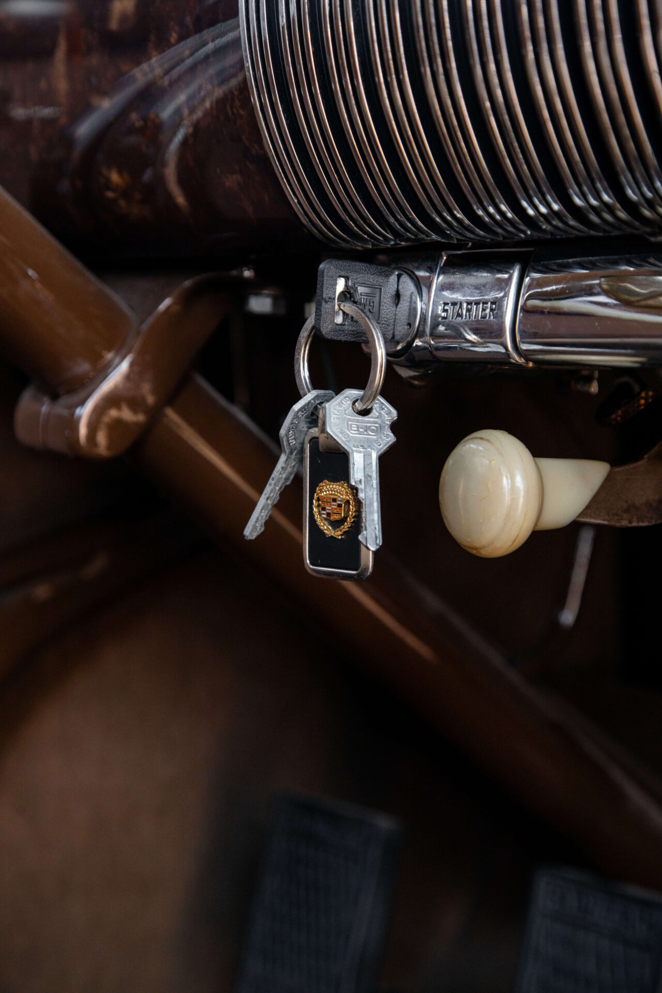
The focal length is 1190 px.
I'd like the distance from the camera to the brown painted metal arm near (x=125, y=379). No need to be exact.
19 inches

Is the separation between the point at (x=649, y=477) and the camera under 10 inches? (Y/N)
N

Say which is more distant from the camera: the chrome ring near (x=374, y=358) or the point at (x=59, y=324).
The point at (x=59, y=324)

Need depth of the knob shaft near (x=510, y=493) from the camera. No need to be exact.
14 inches

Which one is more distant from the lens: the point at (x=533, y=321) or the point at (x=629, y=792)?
The point at (x=629, y=792)

